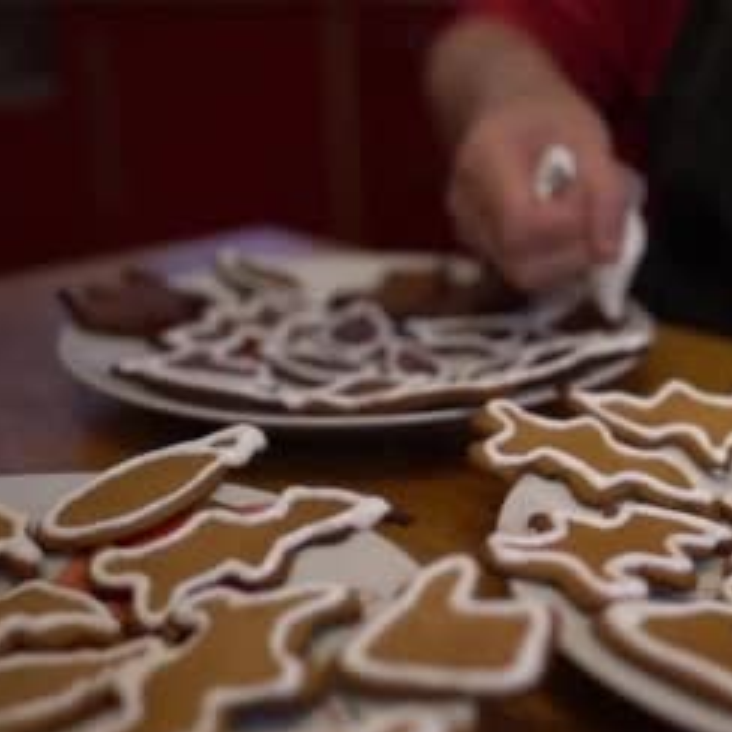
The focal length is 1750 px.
From the camera's point of view, is the pile of cookies seen at (346,337) more than 0.6 meters away? Yes or no?
=> yes
How far is the pile of cookies seen at (346,337) to point (667,583)? Answer in metres. Roughly is fine.
=> 0.28
What is the distance between point (307,628) and point (616,646), measured point to point? Answer in metres. Roughly is fine.
=> 0.09
